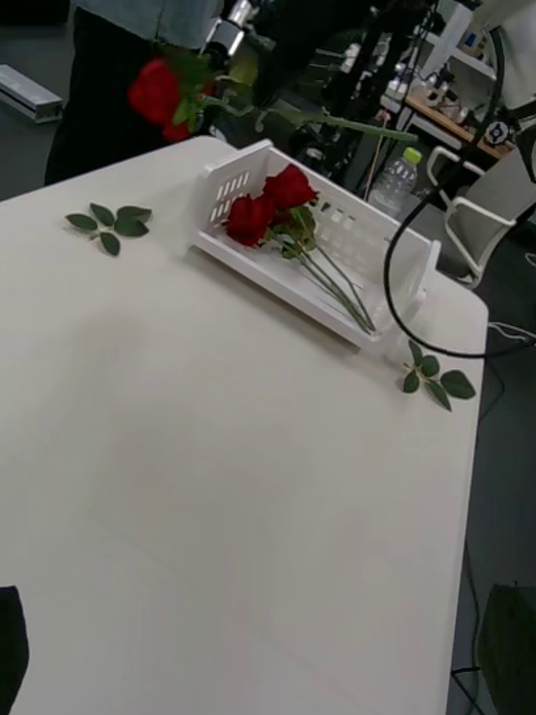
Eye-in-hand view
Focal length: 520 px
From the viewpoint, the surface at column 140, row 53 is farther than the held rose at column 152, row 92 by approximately sixty-six centimetres.
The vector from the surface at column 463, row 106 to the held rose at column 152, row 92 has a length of two hundred seventy-three centimetres.
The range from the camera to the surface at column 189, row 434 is fifty-four centimetres.
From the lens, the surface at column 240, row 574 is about forty-six centimetres away.
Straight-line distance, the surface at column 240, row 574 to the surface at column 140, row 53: one hundred twenty-two centimetres.
